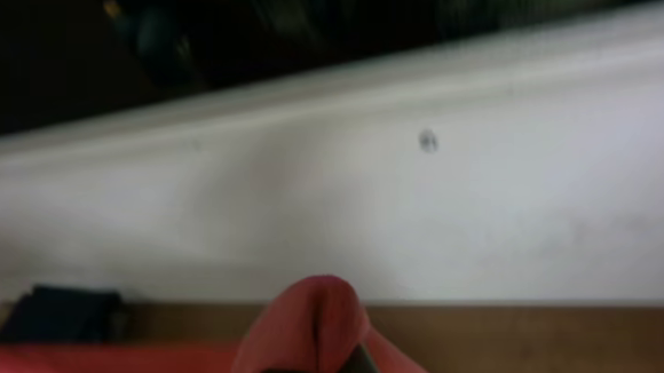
foreground pick, pixel <377, 229> vs pixel <450, 42>	pixel <450, 42>
camera depth of pixel <253, 248>	21.2 in
distance camera to pixel <514, 236>	17.5 in
